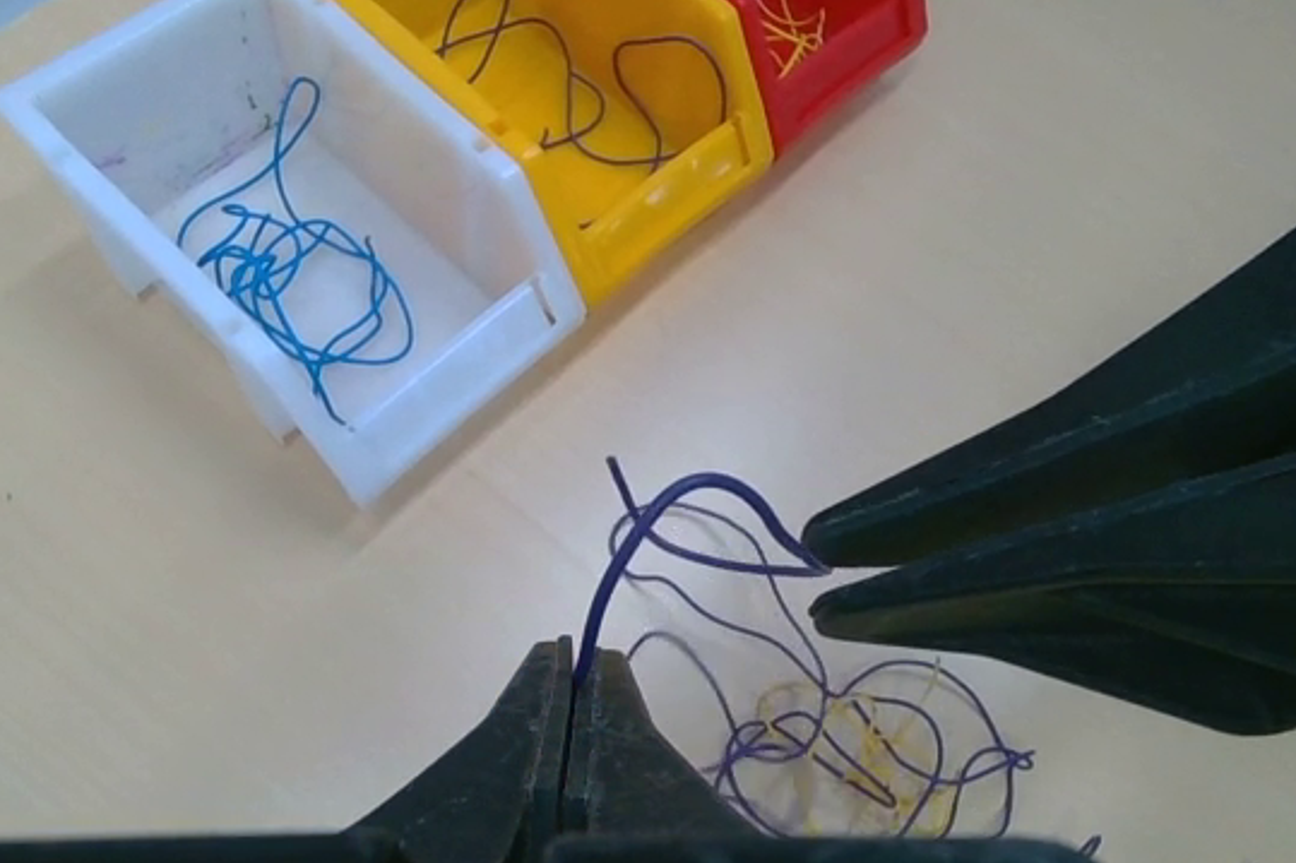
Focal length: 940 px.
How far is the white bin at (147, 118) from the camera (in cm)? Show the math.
Actual size ≈ 18.6 cm
Edge pixels: (119, 26), (495, 396)
Apparent size = √((495 − 119)² + (396 − 26)²) = 528 px
Depth = focal length × actual size ÷ apparent size = 940 × 18.6 ÷ 528 = 33.1 cm
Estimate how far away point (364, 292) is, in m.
0.40
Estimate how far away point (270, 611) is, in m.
0.35
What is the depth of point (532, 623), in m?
0.37
